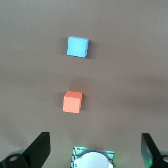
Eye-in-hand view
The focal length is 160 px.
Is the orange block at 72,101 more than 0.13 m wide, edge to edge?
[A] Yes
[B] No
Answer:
B
